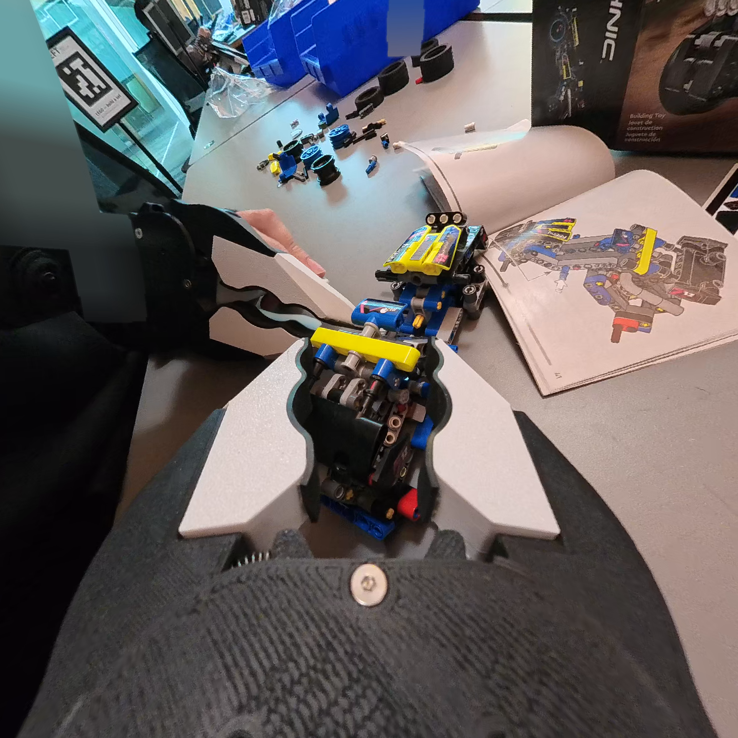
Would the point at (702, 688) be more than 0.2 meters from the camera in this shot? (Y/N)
N

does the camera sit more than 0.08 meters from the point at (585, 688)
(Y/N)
N

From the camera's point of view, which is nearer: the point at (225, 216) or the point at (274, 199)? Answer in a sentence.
The nearer one is the point at (225, 216).

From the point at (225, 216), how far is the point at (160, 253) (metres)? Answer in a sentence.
That's roughly 0.052 meters.

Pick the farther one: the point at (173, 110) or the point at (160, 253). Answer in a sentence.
The point at (173, 110) sits farther back.

